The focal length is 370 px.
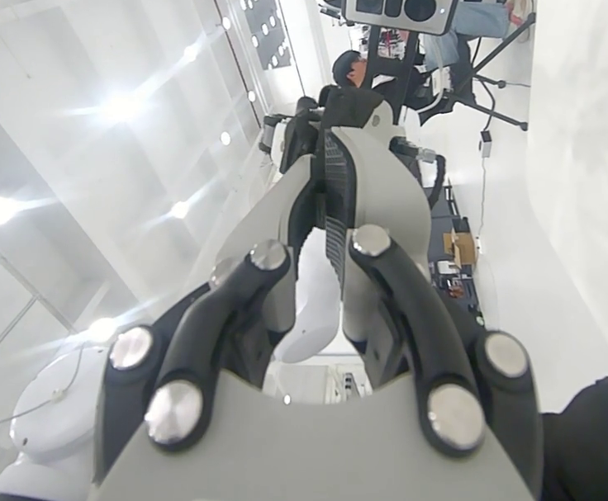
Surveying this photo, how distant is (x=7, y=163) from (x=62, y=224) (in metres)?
0.891

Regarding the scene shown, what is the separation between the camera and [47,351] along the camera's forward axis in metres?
5.388

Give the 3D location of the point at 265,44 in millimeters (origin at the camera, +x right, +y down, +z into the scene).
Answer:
(-704, -3683, 5940)

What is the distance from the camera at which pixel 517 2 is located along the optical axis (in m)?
1.714

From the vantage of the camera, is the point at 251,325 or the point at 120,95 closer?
the point at 251,325

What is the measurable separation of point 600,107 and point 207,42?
6.576m

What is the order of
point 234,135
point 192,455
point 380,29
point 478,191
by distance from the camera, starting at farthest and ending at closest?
point 234,135 → point 478,191 → point 380,29 → point 192,455

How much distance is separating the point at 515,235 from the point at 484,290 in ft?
5.335

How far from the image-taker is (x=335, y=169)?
0.367ft

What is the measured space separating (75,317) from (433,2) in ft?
20.888

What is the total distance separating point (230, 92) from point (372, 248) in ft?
22.714

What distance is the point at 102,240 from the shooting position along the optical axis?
15.664ft

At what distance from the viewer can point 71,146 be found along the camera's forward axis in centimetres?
431.5

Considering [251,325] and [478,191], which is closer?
[251,325]

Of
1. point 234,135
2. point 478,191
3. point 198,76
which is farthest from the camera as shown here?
point 234,135

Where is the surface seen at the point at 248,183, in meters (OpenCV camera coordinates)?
(-1.089, -1.378, 7.229)

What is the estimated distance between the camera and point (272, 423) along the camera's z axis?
0.068m

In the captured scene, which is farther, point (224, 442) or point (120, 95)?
point (120, 95)

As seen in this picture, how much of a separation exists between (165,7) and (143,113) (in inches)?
68.59

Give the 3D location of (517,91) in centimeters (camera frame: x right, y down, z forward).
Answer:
(133.9, -98.4, 206.2)

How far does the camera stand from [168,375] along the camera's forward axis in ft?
0.235

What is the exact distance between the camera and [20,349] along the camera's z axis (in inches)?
199.78

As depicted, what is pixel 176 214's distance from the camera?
18.737ft
